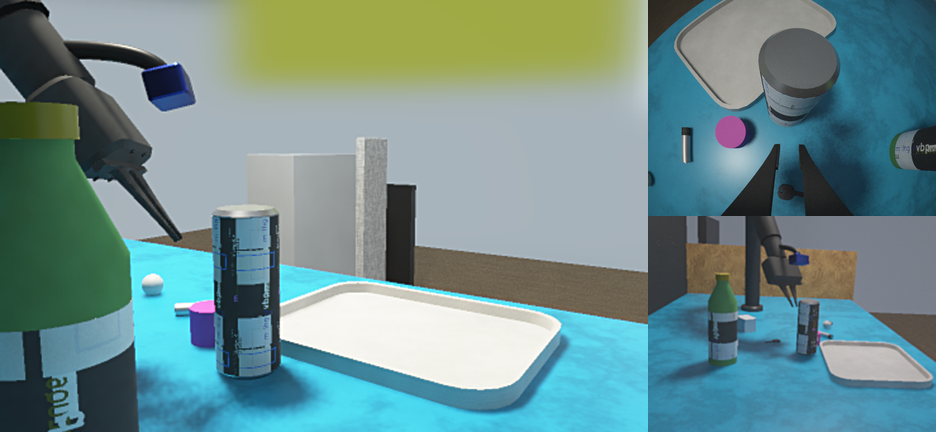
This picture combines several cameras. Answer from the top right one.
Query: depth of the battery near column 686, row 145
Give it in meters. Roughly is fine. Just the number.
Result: 0.18
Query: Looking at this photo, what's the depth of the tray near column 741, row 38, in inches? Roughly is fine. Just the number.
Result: 9
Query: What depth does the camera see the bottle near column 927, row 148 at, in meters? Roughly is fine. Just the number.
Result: 0.14
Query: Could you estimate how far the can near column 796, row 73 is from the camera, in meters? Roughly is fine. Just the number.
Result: 0.09
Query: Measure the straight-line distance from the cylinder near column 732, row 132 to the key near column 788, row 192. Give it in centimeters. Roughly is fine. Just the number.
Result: 11
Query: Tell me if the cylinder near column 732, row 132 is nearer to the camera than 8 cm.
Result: no
